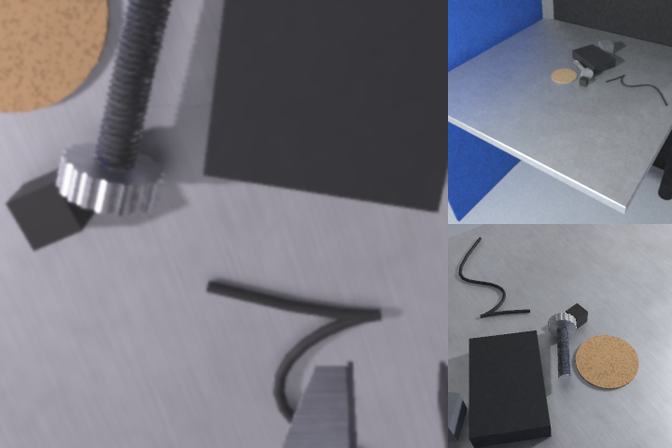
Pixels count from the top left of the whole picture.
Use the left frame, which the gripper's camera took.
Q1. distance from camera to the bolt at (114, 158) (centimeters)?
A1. 45.6 cm

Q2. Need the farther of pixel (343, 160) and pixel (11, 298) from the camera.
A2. pixel (11, 298)

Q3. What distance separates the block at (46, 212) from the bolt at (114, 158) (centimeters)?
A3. 4.7 cm

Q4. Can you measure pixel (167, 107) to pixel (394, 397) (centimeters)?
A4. 19.6 cm

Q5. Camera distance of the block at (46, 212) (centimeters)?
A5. 47.7 cm

